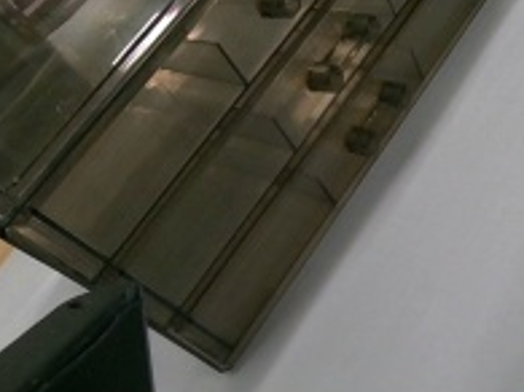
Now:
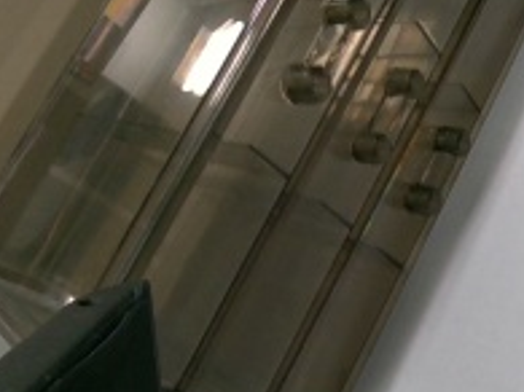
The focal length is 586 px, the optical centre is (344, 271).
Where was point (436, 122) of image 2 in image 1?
[383, 76]
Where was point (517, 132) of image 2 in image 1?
[453, 100]
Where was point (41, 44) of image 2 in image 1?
out of view
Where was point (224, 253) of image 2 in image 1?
[178, 139]
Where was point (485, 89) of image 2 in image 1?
[430, 59]
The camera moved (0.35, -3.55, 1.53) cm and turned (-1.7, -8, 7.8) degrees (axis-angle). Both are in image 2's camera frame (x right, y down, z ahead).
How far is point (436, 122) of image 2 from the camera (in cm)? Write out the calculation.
In image 1: (383, 76)
Lens distortion: small
With the camera's turn undone = (383, 76) rotated by (1.7, 8, -7.8) degrees = (438, 44)
Parallax in y = 44 − 122 = -78 px
Pixels from centre = 44 − 271 = -227 px
Depth = (focal length × move down − pixels from centre × move ahead) / parallax = (586 × (-3.55) − (-227) × 1.53) / (-78) = (-2080.3 − (-347.31)) / (-78) = -1732.99 / (-78) = 22.2 cm
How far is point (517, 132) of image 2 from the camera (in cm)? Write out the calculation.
In image 1: (453, 100)
Lens distortion: small
With the camera's turn undone = (453, 100) rotated by (1.7, 8, -7.8) degrees = (515, 55)
Parallax in y = 55 − 132 = -77 px
Pixels from centre = 55 − 271 = -216 px
Depth = (focal length × move down − pixels from centre × move ahead) / parallax = (586 × (-3.55) − (-216) × 1.53) / (-77) = (-2080.3 − (-330.48)) / (-77) = -1749.82 / (-77) = 22.7 cm
